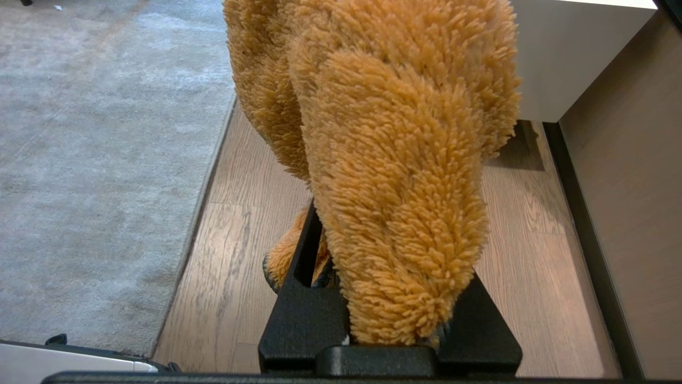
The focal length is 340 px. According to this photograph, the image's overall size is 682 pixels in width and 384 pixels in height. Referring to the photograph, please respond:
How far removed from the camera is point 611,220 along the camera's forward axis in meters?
0.724

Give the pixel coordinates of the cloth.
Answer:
(394, 133)

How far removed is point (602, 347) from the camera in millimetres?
696

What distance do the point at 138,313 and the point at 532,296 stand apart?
81.6 centimetres

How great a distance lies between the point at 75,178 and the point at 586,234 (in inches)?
47.73

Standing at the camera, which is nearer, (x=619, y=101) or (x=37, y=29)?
(x=619, y=101)

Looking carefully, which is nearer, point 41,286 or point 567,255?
point 41,286

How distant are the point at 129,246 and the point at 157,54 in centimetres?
62.3

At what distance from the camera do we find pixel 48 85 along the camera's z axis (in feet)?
3.093

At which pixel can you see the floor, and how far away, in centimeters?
[245, 240], 76.0 centimeters

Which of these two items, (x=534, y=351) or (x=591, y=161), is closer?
(x=534, y=351)

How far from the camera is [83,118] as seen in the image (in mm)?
891

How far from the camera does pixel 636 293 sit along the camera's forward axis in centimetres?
65.1

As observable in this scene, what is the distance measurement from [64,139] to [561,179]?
128.6cm

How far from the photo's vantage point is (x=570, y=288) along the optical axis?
757 millimetres

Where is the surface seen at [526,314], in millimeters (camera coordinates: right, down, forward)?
(400, 265, 718)

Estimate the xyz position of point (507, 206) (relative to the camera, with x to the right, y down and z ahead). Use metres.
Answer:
(0.423, 0.042, 0.853)

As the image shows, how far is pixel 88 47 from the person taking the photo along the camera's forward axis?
40.42 inches

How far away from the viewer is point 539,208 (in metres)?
0.858
